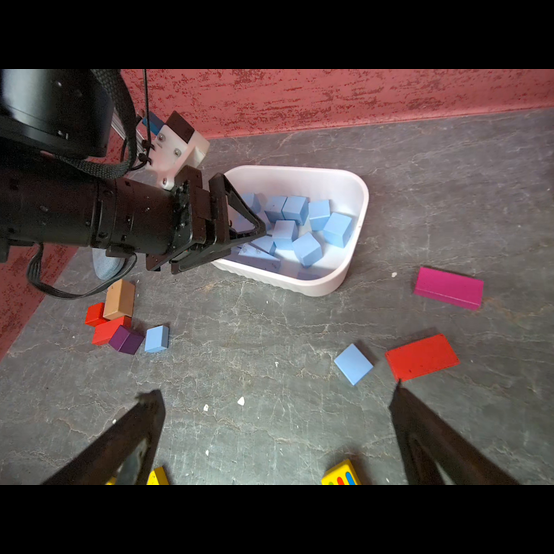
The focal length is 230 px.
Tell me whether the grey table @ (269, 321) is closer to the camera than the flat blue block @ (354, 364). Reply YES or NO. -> NO
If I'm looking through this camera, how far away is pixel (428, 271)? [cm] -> 27.3
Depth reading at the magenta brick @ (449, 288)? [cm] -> 25.9
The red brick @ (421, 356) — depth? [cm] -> 24.0
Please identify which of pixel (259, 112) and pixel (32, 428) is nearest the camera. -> pixel (32, 428)
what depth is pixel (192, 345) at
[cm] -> 33.9
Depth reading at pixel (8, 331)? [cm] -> 50.8
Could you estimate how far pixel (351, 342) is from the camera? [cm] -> 27.9
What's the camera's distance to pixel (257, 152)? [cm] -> 49.0
